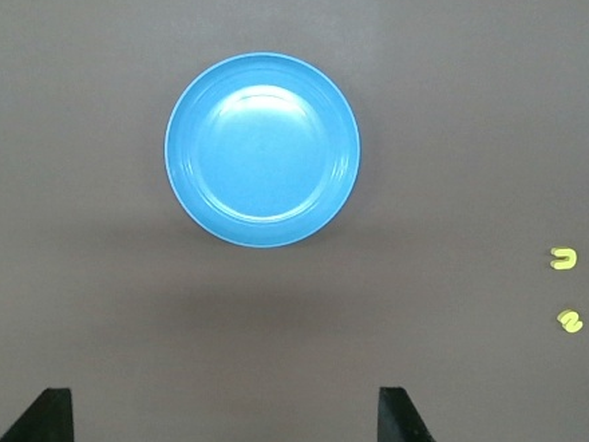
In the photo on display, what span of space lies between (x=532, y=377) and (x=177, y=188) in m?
0.453

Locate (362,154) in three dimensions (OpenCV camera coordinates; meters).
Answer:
(0.070, -0.070, 0.551)

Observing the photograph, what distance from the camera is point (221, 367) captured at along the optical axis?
23.04 inches

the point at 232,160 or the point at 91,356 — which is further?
the point at 91,356

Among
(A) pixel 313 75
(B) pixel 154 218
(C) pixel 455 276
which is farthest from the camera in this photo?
(C) pixel 455 276

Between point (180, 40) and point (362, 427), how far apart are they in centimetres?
47.4

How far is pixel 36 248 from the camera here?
0.545 meters

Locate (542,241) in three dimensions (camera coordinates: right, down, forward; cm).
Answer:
(27.1, 2.2, 58.5)

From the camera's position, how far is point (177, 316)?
1.870 ft

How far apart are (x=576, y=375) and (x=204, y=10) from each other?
577mm

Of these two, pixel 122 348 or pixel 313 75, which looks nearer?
pixel 313 75

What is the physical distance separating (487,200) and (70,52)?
46.5cm

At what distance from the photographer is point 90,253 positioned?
1.804 feet

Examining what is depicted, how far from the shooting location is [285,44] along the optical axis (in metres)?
0.523

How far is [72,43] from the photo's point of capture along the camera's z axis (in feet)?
1.660

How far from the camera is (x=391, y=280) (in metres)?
0.580

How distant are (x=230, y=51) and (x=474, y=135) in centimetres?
26.9

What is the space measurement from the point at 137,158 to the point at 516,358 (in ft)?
1.564

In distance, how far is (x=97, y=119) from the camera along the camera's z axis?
1.715 feet

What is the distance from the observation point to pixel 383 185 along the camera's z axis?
559 mm

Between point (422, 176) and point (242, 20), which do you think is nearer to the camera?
point (242, 20)

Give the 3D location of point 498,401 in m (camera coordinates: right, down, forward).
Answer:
(0.234, 0.207, 0.617)

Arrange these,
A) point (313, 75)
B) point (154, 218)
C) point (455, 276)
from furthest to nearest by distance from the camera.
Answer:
point (455, 276)
point (154, 218)
point (313, 75)
